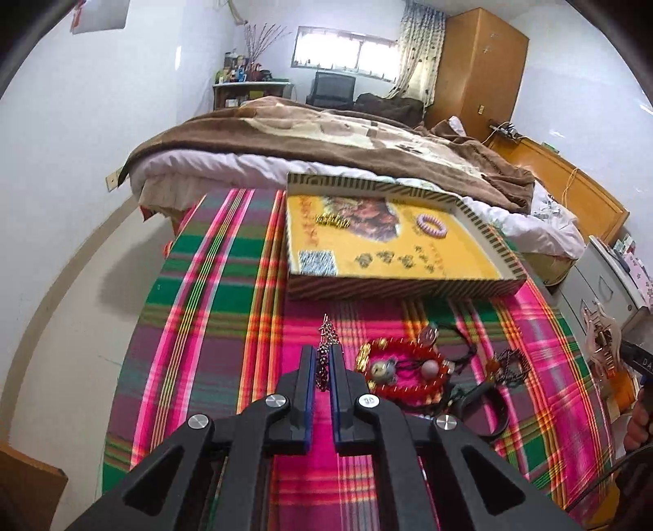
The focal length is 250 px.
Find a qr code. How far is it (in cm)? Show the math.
Position in the image: (314, 262)
Edge pixels: (299, 263), (335, 263)
Size in the image = 335 − 299 = 36 px
Actual size ≈ 3.9 cm
Distance = focal length × actual size ÷ size in the image = 250 × 3.9 ÷ 36 = 27.1 cm
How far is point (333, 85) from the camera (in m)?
1.994
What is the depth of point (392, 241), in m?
0.318
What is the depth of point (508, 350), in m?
0.211
